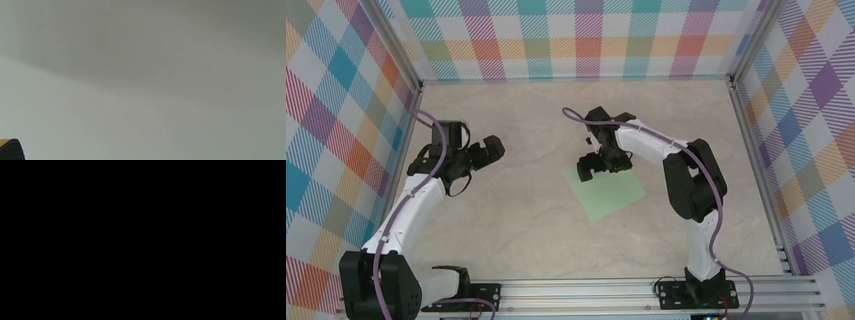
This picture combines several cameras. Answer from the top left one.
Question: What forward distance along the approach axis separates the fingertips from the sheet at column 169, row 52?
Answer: Approximately 2.8 cm.

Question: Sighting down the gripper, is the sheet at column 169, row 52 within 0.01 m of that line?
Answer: nope

